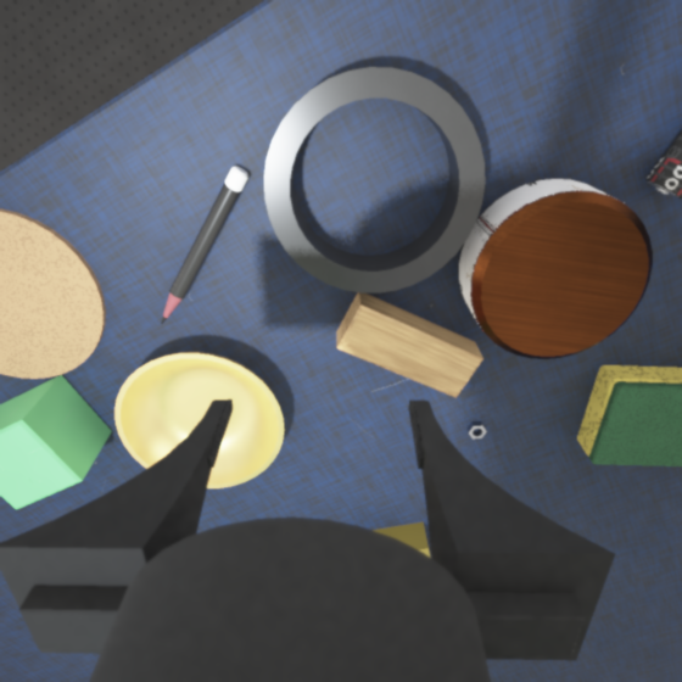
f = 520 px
**At what distance from the camera does the coaster near x=45, y=301 appear in mm? Format: JSON**
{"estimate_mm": 278}

**Which sits in front relative to the camera, the pen near x=206, y=238 or the bowl near x=183, y=401? Format: JSON**
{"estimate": "pen"}

**The pen near x=206, y=238 is how far from the bowl near x=183, y=401 in mm? Format: JSON**
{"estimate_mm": 104}

**distance camera the block near x=408, y=345
Use mm. Format: JSON**
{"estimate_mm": 273}

**How far is the can near x=554, y=268 away from the coaster near x=45, y=301 in mm? Format: JSON**
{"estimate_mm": 259}

